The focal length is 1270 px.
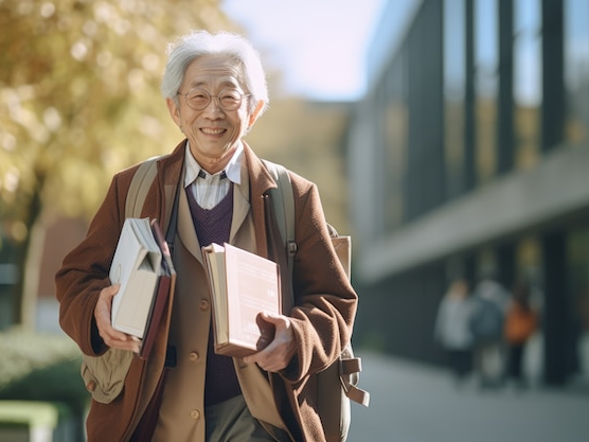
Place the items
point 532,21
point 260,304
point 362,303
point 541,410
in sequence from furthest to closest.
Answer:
point 362,303
point 532,21
point 541,410
point 260,304

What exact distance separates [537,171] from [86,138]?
991 cm

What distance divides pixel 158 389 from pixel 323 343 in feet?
1.55

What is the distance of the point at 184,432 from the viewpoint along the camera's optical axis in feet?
11.5

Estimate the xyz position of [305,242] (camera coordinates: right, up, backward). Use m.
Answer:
(0.03, -0.06, -3.64)

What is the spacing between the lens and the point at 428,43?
36.2 metres

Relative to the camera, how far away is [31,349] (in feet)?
36.7

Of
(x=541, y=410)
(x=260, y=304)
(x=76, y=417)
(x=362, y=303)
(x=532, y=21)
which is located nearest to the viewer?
(x=260, y=304)

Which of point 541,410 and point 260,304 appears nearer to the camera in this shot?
point 260,304

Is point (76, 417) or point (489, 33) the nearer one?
point (76, 417)

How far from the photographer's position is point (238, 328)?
10.5 ft

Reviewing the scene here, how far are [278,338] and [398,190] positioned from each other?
4020 centimetres

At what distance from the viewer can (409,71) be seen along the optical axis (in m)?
40.8

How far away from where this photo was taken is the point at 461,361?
23.4m

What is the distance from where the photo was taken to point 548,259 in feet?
78.8

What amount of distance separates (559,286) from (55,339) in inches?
532

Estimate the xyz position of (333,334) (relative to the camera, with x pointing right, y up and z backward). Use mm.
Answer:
(107, -314, -3514)

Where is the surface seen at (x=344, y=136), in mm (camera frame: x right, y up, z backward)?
(2603, 4383, -65692)

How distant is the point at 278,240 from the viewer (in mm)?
3623

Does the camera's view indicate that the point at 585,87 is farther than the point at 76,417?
Yes

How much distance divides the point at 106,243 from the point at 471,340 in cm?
1838

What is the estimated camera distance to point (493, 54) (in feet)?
88.2

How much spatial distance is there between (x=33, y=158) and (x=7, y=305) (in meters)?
31.2
